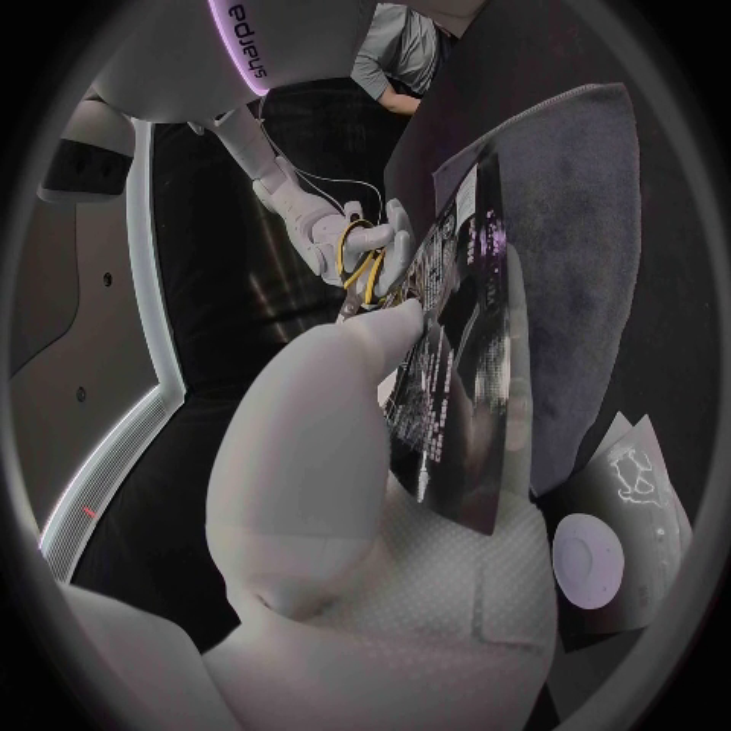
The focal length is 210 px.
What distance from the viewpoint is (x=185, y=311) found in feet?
3.607

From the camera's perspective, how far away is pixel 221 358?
4.298ft

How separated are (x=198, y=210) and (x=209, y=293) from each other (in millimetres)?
427

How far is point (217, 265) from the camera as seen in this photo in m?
1.027

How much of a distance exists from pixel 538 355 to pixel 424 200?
0.336m

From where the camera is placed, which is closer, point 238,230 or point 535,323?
point 535,323

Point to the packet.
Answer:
[457,351]

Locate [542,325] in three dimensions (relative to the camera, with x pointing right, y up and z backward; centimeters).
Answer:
(16.8, 3.1, -15.4)

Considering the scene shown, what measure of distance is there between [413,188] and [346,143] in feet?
2.475

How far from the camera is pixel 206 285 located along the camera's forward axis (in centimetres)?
106.1

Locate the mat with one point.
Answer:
(585, 274)

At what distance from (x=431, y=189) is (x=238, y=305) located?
1.295 meters

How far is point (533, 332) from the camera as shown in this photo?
16.9 centimetres

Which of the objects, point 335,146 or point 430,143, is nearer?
point 430,143

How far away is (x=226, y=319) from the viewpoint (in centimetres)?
119.8

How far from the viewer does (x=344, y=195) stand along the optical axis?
93.6 centimetres

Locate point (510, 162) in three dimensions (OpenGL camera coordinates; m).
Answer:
(0.154, 0.175, -0.149)

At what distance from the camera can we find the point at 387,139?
843 mm
